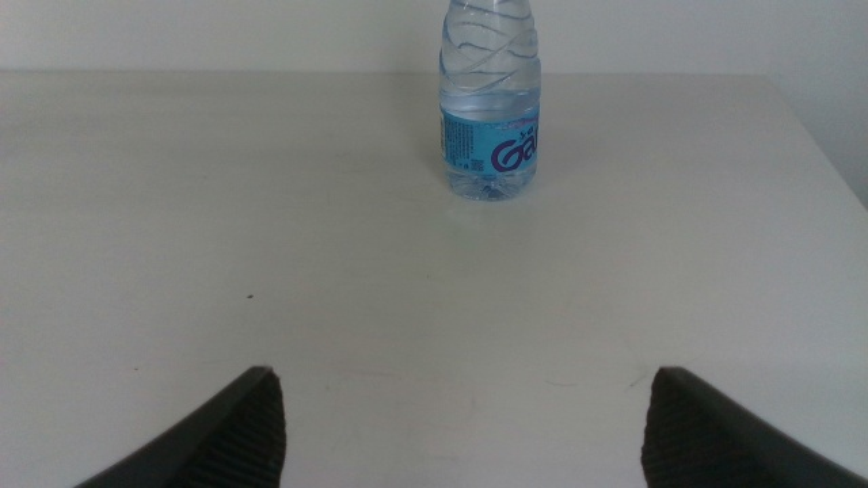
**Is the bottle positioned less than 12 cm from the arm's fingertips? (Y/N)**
N

